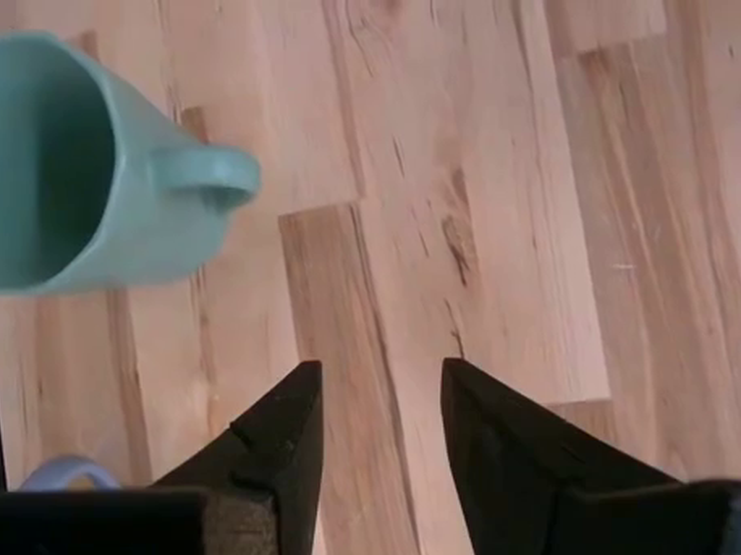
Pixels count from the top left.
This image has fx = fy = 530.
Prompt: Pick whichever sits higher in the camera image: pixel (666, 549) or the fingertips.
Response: The fingertips

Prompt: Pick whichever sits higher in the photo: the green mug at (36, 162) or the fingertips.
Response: The green mug at (36, 162)

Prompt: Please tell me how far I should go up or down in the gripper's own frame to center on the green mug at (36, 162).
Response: Up: 30mm

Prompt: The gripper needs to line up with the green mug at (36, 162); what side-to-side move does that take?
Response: Left: 139mm

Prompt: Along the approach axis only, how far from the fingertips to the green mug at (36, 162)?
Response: 131mm

